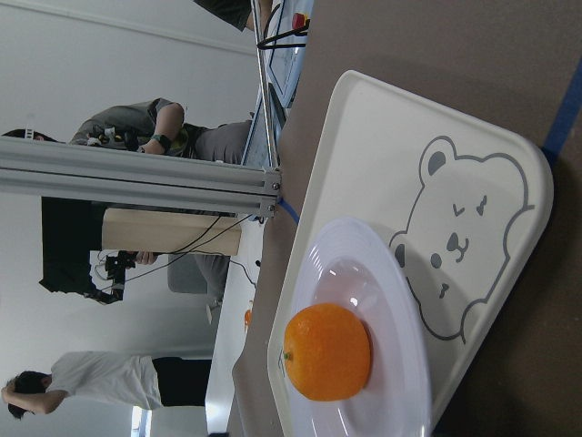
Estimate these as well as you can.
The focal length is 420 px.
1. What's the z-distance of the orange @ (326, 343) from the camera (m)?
Its depth is about 0.304 m.
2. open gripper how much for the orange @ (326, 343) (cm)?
About 6.5 cm across.
